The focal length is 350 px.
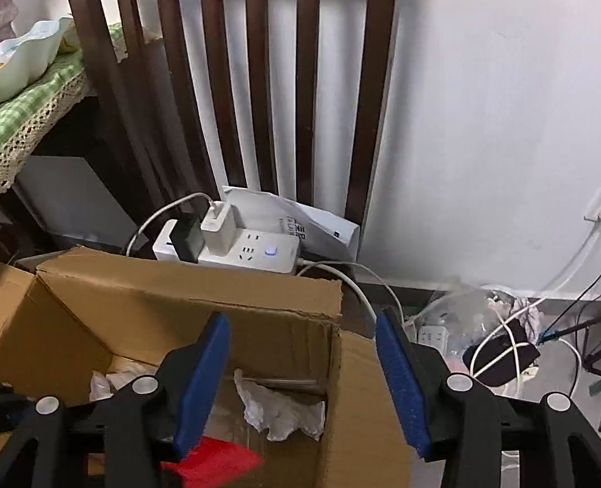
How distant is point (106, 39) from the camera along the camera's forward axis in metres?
0.33

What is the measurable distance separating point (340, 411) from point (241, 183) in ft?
1.12

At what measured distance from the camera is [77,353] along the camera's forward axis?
33.1 centimetres

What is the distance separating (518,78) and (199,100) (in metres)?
0.45

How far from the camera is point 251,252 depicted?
488 millimetres

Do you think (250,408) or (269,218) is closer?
(250,408)

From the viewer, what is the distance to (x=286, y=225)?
19.62 inches

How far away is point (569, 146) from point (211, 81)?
1.868ft

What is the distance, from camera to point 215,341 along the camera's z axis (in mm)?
102

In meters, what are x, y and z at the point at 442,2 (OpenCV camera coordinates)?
(0.184, -0.311, 0.345)

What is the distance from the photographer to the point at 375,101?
327mm

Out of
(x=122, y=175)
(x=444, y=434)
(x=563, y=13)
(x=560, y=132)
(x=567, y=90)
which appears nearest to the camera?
(x=444, y=434)

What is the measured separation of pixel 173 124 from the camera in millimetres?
419

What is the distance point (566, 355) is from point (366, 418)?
0.92m

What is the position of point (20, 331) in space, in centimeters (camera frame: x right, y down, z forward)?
(-27.2, 8.9, 25.1)

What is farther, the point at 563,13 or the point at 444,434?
the point at 563,13

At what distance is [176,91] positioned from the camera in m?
0.37
